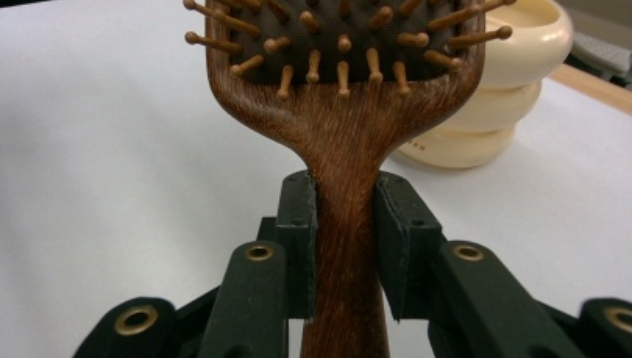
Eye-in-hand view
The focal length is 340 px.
Is it the case that point (434, 100) is closer to the camera than point (16, 39)? Answer yes or no. -> yes
Find the real distance, not the image one, between point (334, 194) and point (7, 103). Answer in a sentence. -> The distance from point (334, 194) to point (7, 103) is 0.306 m.
Looking at this photo, what's the depth of point (334, 194)? Answer in a sentence. -> From where the picture was taken, point (334, 194) is about 0.092 m away.
Which object lies further away from the lens, point (46, 164) or point (539, 118)? Answer in a sentence. -> Of point (46, 164) and point (539, 118), the more remote from the camera is point (539, 118).
distance camera point (603, 32)
Answer in a sentence. -> The range from the camera to point (603, 32) is 1.087 m.
In the actual world, point (539, 118) is how far from point (46, 164)? Answer in a sentence. -> The vector from point (539, 118) to point (46, 164) has a length of 0.384 m.
How far is point (434, 100) from point (603, 32)? Answer in a sentence. -> Point (434, 100) and point (603, 32) sit about 1.406 m from each other.
